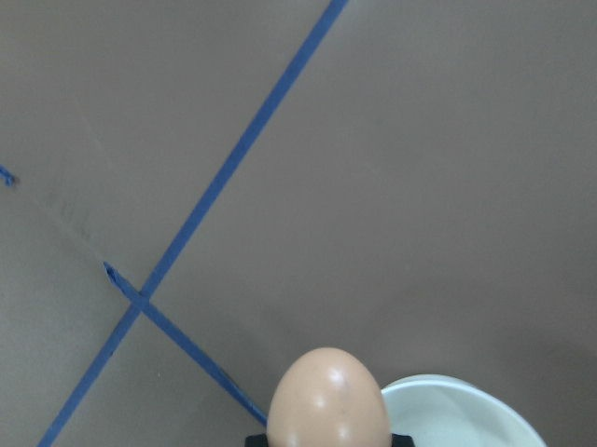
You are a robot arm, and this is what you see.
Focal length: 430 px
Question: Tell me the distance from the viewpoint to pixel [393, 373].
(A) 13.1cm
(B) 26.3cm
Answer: (B) 26.3cm

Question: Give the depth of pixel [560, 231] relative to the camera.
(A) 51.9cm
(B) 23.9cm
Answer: (B) 23.9cm

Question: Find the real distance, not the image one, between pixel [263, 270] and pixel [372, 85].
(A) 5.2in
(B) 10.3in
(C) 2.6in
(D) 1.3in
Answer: (A) 5.2in

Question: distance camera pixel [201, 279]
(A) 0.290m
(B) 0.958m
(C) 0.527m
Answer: (A) 0.290m

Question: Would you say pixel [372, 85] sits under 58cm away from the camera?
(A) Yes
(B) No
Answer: (A) Yes

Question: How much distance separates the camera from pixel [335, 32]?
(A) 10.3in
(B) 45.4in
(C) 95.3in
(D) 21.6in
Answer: (A) 10.3in

